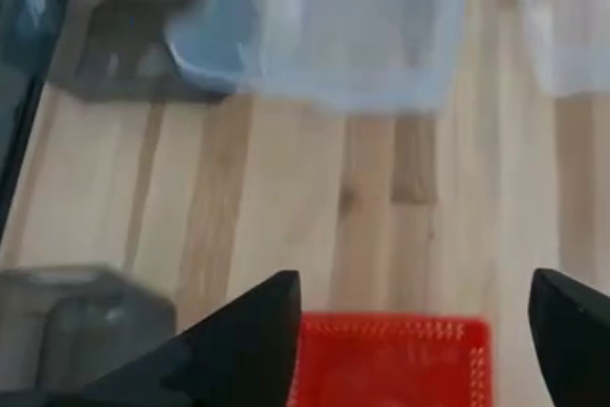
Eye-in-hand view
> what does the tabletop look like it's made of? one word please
wood
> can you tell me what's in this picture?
a blurry view from above of a striped wooden surface with a red basket between two dark gripper fingers, plus some clear, bluish and grey containers around it.
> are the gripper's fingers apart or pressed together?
the gripper's fingers are apart.
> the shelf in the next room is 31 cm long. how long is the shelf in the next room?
the shelf in the next room is 31 cm long.
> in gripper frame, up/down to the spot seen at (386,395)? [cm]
Looking through the wrist camera, the vertical separation between the gripper's forward line and the spot seen at (386,395) is 20.9 cm down.
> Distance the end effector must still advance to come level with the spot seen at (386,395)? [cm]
To be level with the spot seen at (386,395), the gripper must still advance 21.0 cm.
